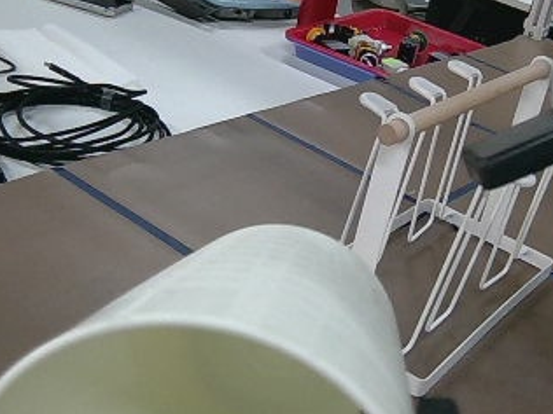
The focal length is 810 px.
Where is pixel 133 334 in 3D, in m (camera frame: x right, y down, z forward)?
(-0.032, 0.029, 0.190)

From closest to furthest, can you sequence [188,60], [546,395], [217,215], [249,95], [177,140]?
[546,395] → [217,215] → [177,140] → [249,95] → [188,60]

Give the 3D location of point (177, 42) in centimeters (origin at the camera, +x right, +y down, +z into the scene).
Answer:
(-15.2, -25.4, 125.7)

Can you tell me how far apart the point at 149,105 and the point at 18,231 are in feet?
1.441

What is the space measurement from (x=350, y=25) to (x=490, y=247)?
28.89 inches

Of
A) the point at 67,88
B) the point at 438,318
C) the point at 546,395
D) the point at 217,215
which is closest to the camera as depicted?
the point at 546,395

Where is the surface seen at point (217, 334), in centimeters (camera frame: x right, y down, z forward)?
(-1.4, 3.1, 20.0)

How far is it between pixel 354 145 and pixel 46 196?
1.075 ft

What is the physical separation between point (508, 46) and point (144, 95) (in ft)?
1.907

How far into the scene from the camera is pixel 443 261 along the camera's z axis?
682mm

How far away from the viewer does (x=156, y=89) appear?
1082 millimetres

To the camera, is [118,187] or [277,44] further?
[277,44]

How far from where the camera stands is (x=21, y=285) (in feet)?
1.880

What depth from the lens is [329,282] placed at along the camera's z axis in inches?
6.68

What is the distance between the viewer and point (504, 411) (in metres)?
0.535

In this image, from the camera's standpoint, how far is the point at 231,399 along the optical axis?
0.202m

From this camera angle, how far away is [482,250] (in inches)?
27.86

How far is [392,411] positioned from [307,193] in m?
0.620

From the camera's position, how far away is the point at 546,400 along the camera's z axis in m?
0.550

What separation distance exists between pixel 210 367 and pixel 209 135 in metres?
0.631

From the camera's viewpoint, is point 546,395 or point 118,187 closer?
point 546,395

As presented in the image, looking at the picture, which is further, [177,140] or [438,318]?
[177,140]

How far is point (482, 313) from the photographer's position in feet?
2.048
